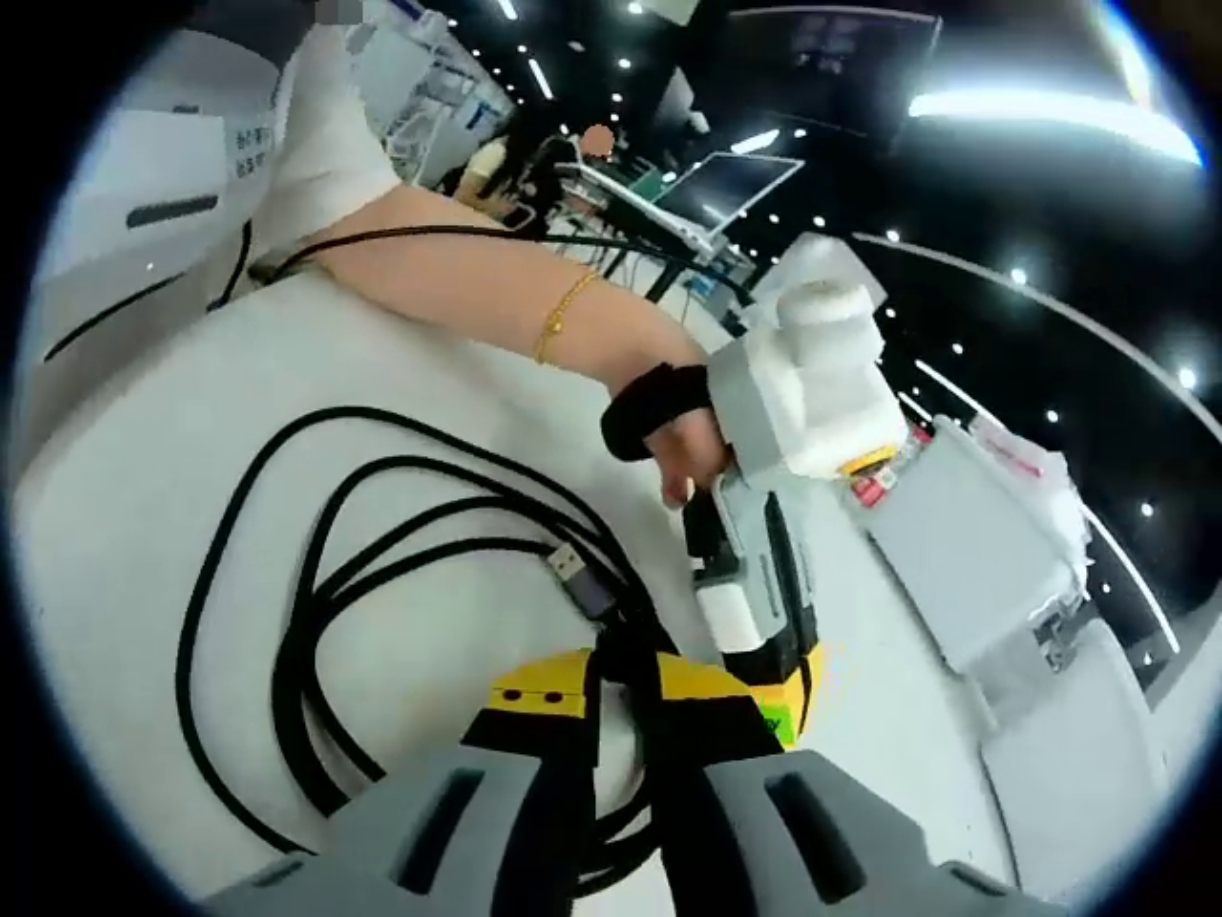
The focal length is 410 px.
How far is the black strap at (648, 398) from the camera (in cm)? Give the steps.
Actual size ~ 2.4 cm
Endpoints: (634, 382), (669, 423)
Size in pixels = sqrt((669 - 634)**2 + (423 - 382)**2) = 54 px
Distance from the camera = focal length * actual size / size in pixels = 410 * 2.4 / 54 = 18.2 cm
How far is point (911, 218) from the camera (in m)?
2.633
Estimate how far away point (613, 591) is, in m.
0.157
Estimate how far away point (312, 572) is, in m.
0.088
